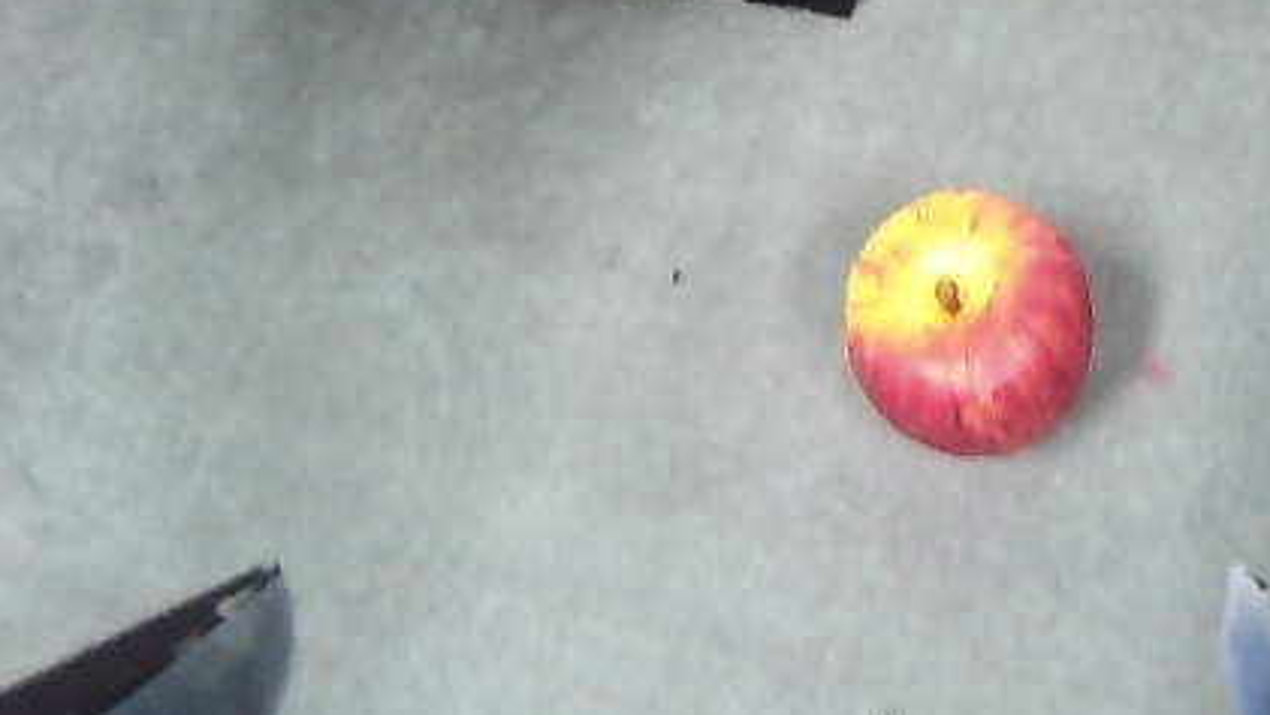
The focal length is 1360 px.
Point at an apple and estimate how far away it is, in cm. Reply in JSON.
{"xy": [969, 309], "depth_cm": 36.7}
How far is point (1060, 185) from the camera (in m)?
0.448
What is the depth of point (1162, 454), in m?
0.400
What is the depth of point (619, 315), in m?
0.456
